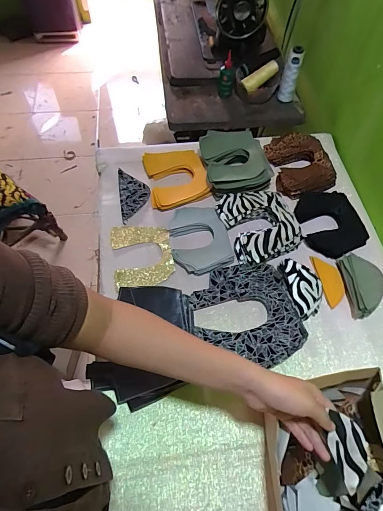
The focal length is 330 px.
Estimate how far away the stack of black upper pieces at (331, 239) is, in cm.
72.6
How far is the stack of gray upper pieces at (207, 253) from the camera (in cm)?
68.9
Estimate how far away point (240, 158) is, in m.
0.74
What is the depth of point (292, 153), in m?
0.78
